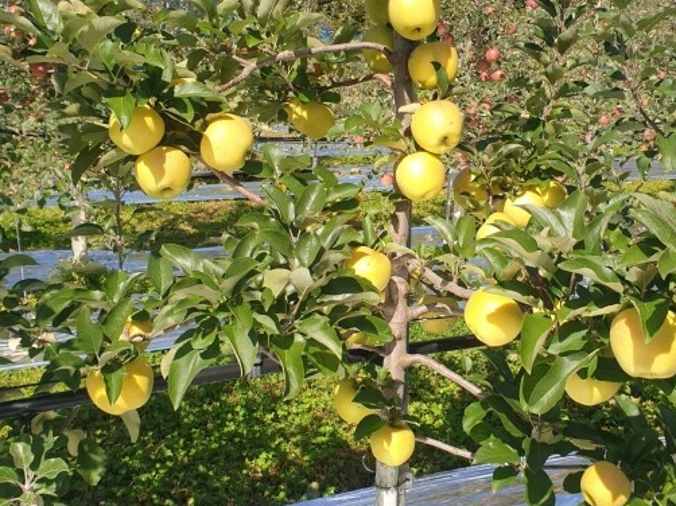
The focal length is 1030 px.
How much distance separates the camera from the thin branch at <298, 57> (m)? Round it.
Estimated at 1.44 m.
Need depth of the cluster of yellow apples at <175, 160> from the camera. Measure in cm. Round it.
Estimated at 132 cm.
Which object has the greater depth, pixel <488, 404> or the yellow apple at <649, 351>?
Pixel <488, 404> is the farther one.
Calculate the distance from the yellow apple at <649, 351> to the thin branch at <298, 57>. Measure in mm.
It's about 638 mm.
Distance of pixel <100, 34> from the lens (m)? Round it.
The camera is 1.17 m from pixel <100, 34>.
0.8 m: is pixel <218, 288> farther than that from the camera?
Yes.
